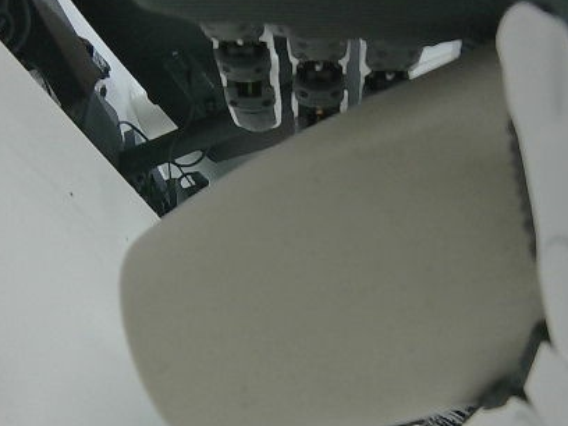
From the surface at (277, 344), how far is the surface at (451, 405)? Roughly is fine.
About 3 centimetres.
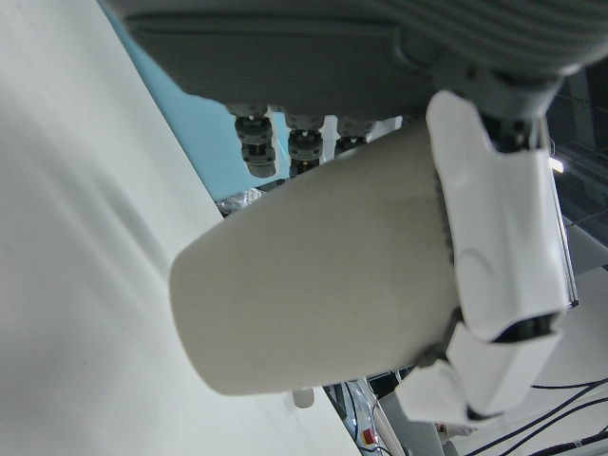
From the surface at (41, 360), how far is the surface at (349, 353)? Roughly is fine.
About 13 centimetres.
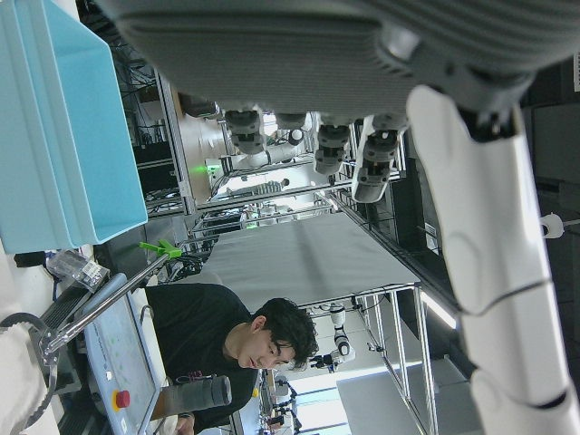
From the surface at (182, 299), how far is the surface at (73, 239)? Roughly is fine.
About 93 centimetres.
